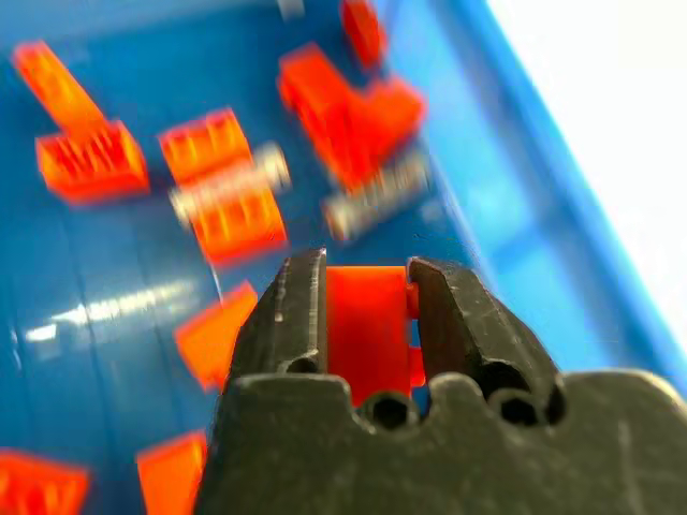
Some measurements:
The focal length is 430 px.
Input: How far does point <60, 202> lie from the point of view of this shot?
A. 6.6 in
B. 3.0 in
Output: A. 6.6 in
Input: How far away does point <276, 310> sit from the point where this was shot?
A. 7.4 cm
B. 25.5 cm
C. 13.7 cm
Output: A. 7.4 cm
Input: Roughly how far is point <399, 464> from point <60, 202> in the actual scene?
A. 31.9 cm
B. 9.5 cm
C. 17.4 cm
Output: C. 17.4 cm
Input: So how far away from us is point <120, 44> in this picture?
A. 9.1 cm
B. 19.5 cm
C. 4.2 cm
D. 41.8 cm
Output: B. 19.5 cm
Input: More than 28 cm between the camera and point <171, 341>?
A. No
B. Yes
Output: A. No
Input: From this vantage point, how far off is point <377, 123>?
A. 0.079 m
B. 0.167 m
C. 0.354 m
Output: B. 0.167 m
